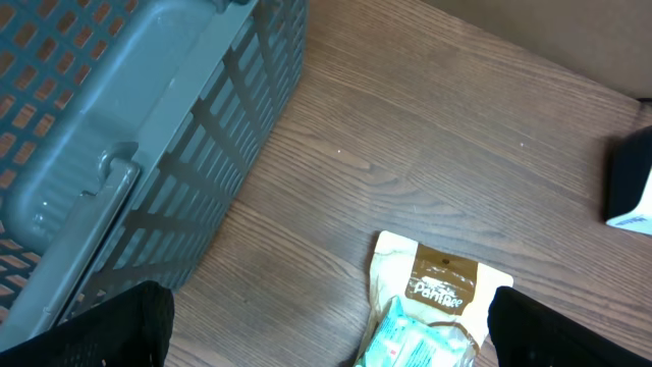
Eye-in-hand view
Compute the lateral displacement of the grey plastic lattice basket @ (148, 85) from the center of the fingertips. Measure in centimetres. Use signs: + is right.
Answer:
-22.8
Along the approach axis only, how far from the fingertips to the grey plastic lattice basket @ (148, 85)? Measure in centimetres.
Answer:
36.1
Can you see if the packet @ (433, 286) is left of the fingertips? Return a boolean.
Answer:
False
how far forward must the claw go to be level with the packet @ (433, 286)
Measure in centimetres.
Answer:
19.6
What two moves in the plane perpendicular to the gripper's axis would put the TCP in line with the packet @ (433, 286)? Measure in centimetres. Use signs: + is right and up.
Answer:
11.3, -17.9
